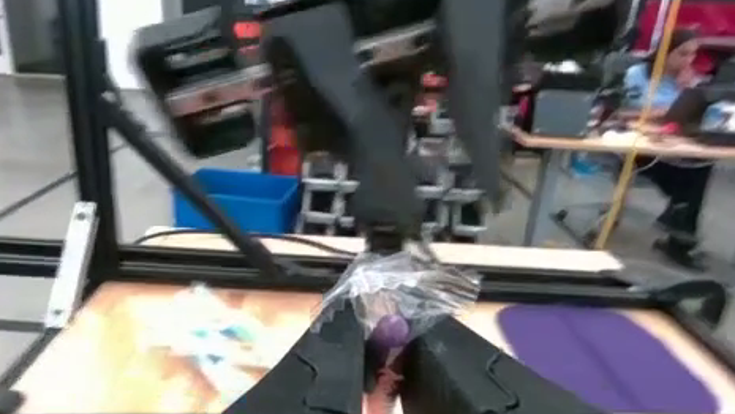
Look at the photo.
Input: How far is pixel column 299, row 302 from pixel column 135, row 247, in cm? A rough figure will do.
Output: 24 centimetres
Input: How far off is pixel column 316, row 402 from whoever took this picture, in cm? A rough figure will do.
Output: 6 centimetres
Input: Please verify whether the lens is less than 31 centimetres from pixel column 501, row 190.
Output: yes
